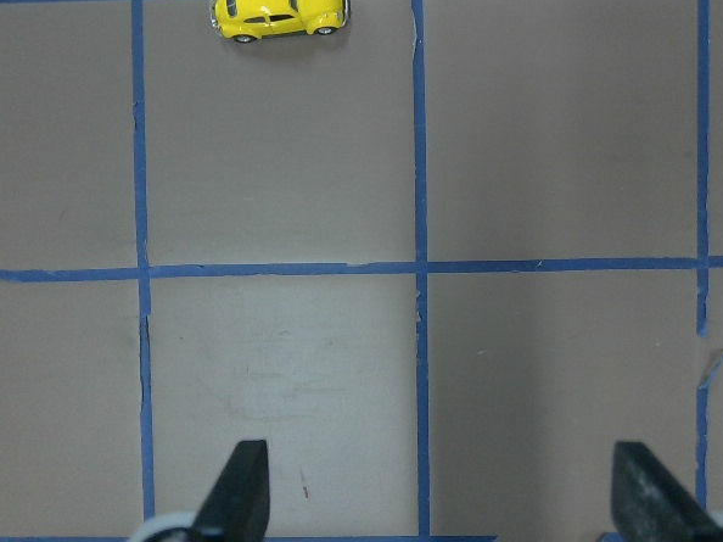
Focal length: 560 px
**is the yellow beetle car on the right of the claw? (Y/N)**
N

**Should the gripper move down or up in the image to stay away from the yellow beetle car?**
down

